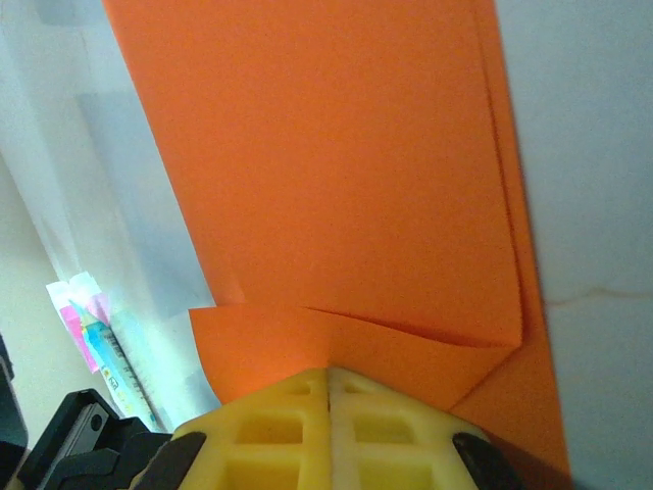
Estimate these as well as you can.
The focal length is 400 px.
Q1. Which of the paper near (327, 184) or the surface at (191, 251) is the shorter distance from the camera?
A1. The paper near (327, 184)

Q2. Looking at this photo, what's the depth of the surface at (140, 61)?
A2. 10.8 cm

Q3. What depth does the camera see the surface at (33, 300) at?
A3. 61.0 cm

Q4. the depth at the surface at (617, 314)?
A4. 4.4 cm

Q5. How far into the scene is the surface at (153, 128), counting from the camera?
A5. 11.6 cm

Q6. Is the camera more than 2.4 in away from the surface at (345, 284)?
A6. Yep

